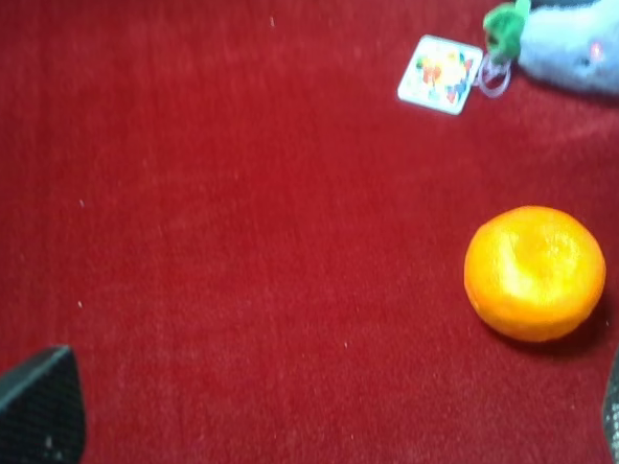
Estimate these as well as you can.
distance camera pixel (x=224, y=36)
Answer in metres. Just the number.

0.494

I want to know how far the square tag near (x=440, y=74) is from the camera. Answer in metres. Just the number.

0.467

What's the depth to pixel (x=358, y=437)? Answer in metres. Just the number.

0.346

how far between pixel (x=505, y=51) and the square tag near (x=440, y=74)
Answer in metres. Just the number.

0.047

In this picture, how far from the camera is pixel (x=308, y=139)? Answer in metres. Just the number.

0.444

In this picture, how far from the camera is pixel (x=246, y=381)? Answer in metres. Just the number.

0.363

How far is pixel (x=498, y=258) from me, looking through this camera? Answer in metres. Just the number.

0.339

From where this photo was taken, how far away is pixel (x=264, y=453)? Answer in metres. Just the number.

0.345

